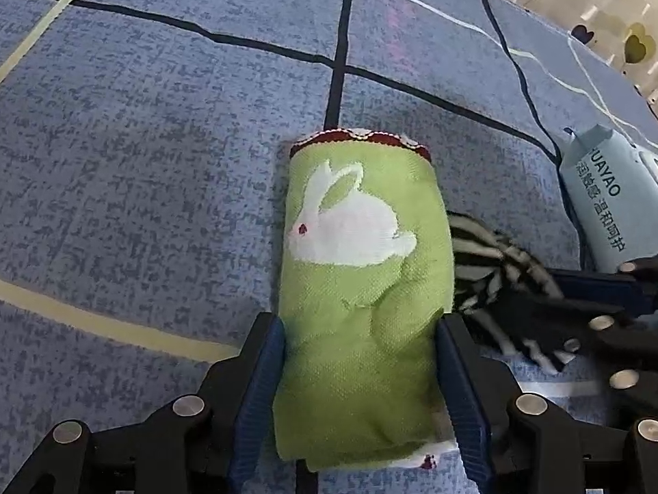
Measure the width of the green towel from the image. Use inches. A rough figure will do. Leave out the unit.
2

